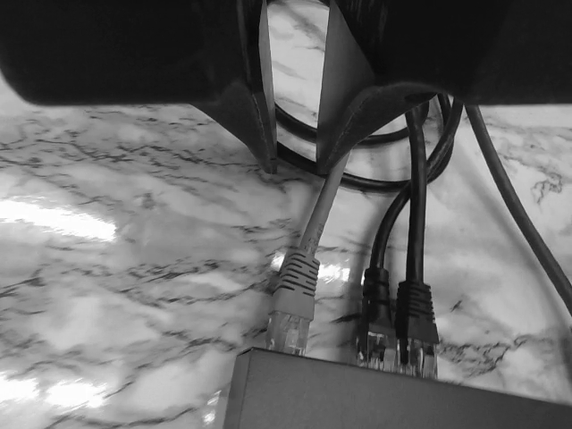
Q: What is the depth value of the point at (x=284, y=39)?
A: 190 millimetres
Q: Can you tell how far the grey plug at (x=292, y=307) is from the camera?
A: 113 millimetres
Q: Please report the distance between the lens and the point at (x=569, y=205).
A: 199 millimetres
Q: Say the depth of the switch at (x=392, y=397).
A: 98 millimetres
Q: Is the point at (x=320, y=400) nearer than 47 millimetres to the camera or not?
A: no
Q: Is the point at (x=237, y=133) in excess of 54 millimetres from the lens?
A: yes
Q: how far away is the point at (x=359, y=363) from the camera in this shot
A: 118 millimetres
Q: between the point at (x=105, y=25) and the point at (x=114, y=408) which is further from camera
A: the point at (x=114, y=408)
